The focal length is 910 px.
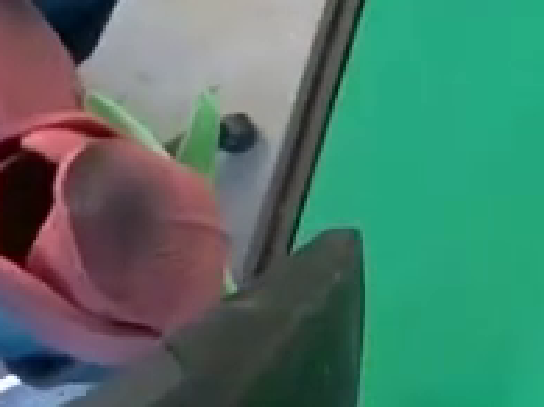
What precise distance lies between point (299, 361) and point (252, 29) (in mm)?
1490

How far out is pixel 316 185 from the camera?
0.485 metres

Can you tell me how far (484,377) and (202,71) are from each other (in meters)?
1.182

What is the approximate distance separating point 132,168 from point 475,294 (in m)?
0.333

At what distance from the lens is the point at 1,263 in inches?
4.94

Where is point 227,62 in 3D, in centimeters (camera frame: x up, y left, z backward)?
(23.6, 6.9, -153.5)

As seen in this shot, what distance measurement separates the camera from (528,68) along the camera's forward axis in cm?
45.7

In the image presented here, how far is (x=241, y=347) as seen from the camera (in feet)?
0.247

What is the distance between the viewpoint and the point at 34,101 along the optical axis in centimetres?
17.0

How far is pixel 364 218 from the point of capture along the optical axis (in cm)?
47.0

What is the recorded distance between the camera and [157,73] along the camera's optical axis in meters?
1.580

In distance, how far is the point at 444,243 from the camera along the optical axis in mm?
450

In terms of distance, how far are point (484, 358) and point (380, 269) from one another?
6.9 centimetres

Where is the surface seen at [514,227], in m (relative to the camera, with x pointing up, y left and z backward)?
(-0.012, -0.120, -0.438)

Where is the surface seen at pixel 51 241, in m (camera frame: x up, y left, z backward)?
(-0.004, 0.027, -0.123)

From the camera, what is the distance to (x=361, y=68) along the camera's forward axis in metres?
0.494

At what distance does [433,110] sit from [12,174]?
36.7 centimetres

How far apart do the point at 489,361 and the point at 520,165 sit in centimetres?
9.8
